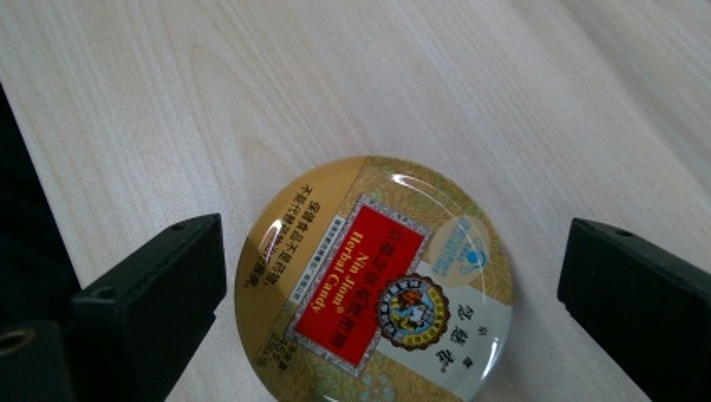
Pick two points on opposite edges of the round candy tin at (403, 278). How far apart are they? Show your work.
Actual size ≈ 6.9 cm
Edges: (237, 278), (510, 278)
Apparent size = 510 − 237 = 273 px
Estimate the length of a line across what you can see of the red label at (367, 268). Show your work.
Actual size ≈ 3.6 cm
Edges: (325, 347), (394, 221)
Apparent size = √((394 − 325)² + (347 − 221)²) = 144 px
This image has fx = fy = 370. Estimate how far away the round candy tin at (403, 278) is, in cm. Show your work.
Distance = focal length × actual size / apparent size = 370 × 6.9 / 273 = 9.4 cm
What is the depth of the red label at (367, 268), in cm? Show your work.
Distance = focal length × actual size / apparent size = 370 × 3.6 / 144 = 9.2 cm
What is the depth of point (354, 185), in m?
0.10
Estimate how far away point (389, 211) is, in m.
0.10
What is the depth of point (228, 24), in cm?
13.4
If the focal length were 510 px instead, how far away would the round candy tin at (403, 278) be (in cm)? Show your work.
Distance = focal length × actual size / apparent size = 510 × 6.9 / 273 = 12.9 cm
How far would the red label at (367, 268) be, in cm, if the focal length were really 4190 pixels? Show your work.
Distance = focal length × actual size / apparent size = 4190 × 3.6 / 144 = 104.8 cm
